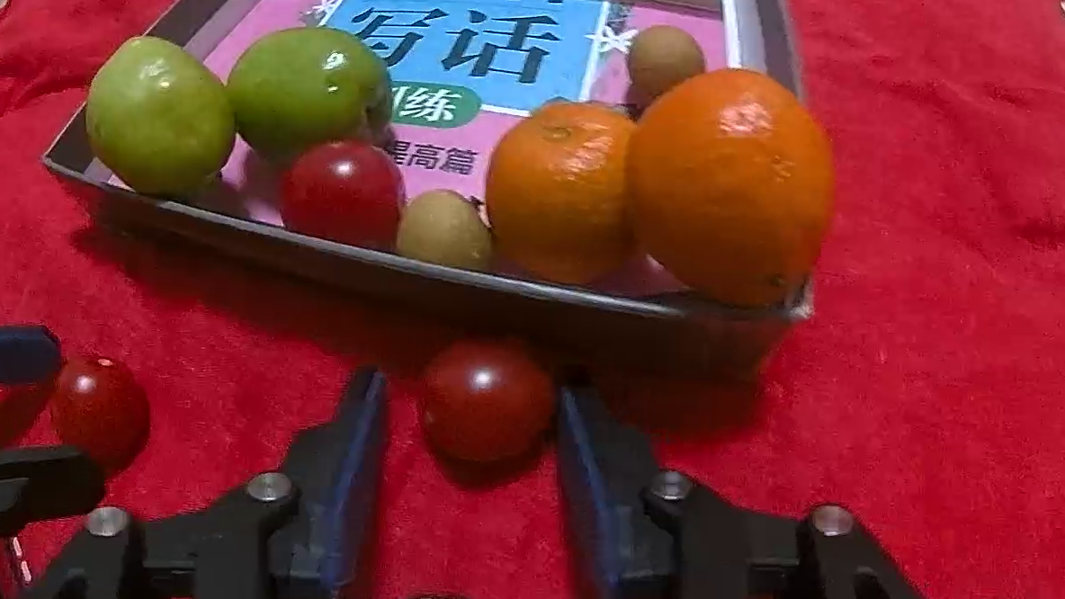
(1) To slide the green fruit near (156,118) away from the centre of the photo, which side of it should I push, right or left?
Solution: right
(2) Suppose the green fruit near (156,118) is dragged straight away from the red tomato near (486,394). Which way does it move in the camera's view, right or left?
Solution: left
